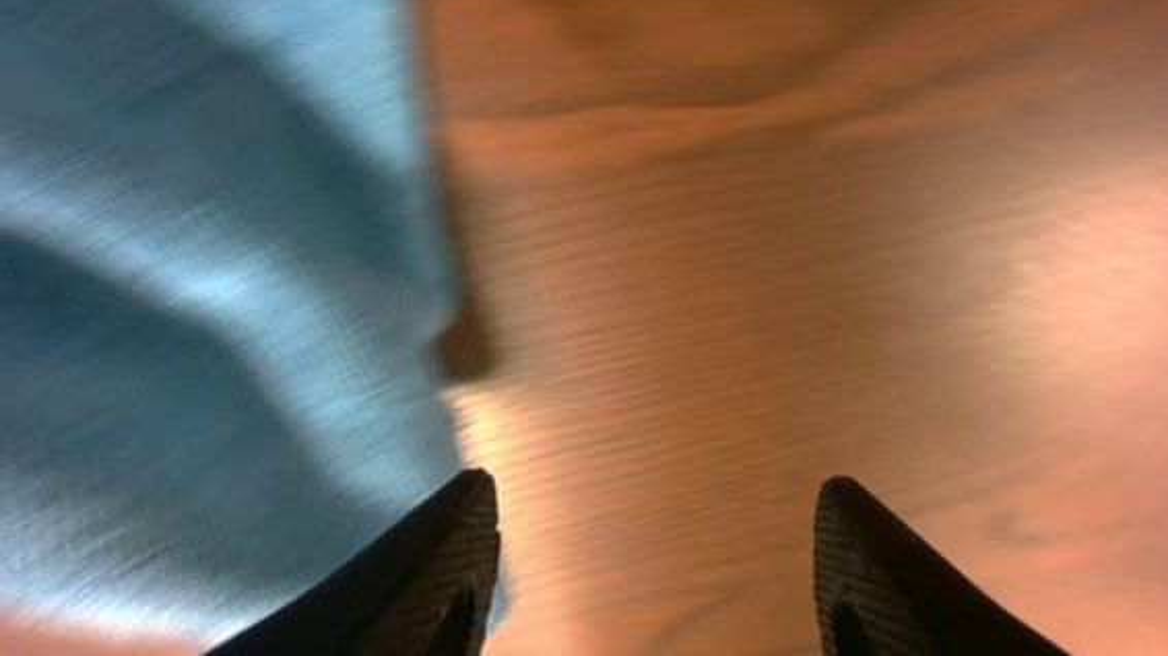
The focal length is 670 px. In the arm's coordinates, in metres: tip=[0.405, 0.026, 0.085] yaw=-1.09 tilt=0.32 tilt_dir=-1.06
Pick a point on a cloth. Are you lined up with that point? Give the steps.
Cloth: at (228, 287)
Where the gripper would land: (543, 269)
Gap right in the image ~ -0.075 m
Gap up in the image ~ 0.004 m
Image right, in the arm's axes = (cos(yaw), sin(yaw)) = (cos(-1.09), sin(-1.09)) = (0.462, -0.887)
Image up, in the arm's axes = (-sin(yaw), cos(yaw)) = (0.887, 0.462)
Move = gap right * image right + gap up * image up = -0.075 * (0.462, -0.887) + 0.004 * (0.887, 0.462) = (-0.031, 0.068) m
Goal = tip + move = (0.405, 0.026) + (-0.031, 0.068) = (0.374, 0.094) m
Distance to move = sqrt((-0.031)**2 + 0.068**2) = 0.075 m
Lined up (within 0.02 m)? 0.075 >= 0.02, so no
